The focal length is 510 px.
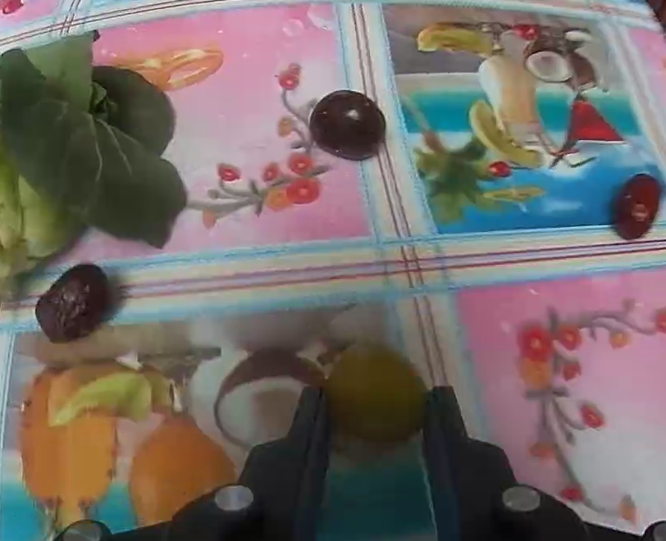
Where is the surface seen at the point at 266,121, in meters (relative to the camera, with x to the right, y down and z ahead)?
(-0.027, -0.059, 0.195)

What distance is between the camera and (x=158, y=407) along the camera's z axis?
0.435ft

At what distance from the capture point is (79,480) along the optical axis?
0.389 feet

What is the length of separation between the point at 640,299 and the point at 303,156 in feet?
0.45

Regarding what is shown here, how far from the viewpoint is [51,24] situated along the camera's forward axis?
20.8 centimetres

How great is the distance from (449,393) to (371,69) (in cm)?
14.8

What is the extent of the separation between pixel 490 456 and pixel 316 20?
199 mm

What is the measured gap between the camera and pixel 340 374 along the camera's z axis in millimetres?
117

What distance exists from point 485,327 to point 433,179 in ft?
0.21

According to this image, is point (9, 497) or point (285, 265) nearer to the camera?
point (9, 497)

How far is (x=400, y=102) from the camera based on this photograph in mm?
201

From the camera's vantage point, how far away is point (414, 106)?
20.1 centimetres

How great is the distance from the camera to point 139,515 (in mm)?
115

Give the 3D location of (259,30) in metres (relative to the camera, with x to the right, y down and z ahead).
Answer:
(-0.035, -0.108, 0.208)

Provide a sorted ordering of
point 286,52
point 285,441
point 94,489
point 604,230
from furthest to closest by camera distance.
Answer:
point 286,52
point 604,230
point 94,489
point 285,441

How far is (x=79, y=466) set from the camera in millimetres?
121

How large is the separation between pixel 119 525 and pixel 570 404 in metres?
0.13

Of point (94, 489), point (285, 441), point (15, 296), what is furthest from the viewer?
point (15, 296)

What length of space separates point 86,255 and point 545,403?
155 millimetres

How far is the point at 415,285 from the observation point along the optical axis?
0.16 m

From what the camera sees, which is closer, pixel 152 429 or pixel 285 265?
pixel 152 429

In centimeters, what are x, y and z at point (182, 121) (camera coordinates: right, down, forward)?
(-6.2, -6.0, 19.3)
